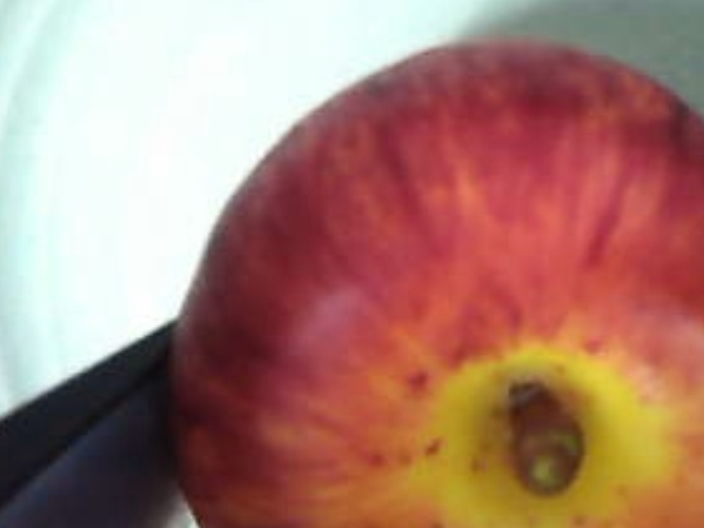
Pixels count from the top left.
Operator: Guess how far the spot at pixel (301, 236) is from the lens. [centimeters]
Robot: About 10.3 cm
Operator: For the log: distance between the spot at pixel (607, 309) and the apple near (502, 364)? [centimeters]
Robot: About 1.1 cm
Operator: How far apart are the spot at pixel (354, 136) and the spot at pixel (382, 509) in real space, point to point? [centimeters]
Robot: About 3.4 cm
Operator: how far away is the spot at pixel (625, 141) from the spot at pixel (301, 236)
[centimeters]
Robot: About 3.1 cm
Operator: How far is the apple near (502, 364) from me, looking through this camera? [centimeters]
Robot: About 10.2 cm
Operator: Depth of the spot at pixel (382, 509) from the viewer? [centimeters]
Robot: About 10.5 cm
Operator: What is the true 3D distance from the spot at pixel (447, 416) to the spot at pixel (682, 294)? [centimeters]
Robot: About 2.4 cm
